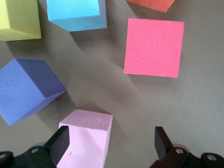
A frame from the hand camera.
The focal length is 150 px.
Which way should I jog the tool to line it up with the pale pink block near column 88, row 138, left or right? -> Left, judging by the image.
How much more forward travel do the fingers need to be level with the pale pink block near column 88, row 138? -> That'd be 0.3 inches.
